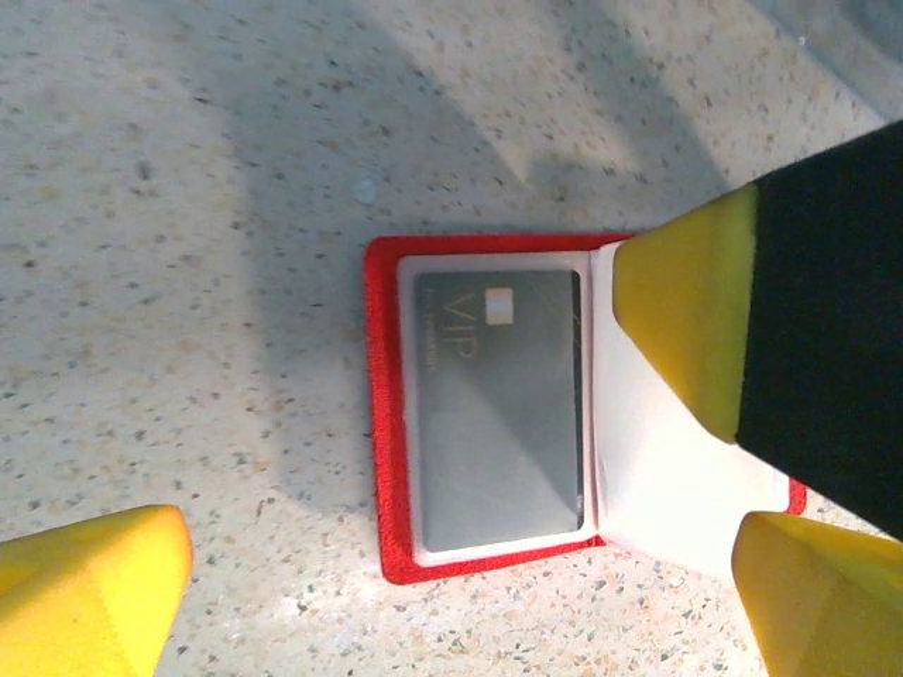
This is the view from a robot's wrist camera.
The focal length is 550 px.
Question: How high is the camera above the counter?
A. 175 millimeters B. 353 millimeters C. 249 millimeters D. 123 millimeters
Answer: A

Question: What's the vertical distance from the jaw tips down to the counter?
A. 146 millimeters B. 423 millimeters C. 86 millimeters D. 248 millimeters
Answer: C

